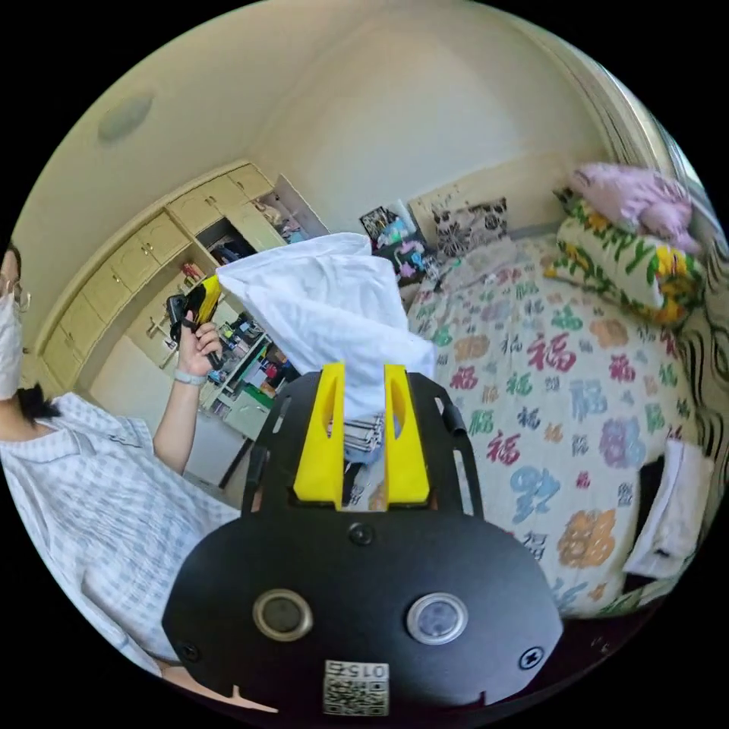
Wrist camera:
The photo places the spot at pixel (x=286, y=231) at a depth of 2203 millimetres.
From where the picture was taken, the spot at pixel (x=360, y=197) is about 1671 millimetres away.
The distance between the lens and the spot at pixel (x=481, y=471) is 510 millimetres.
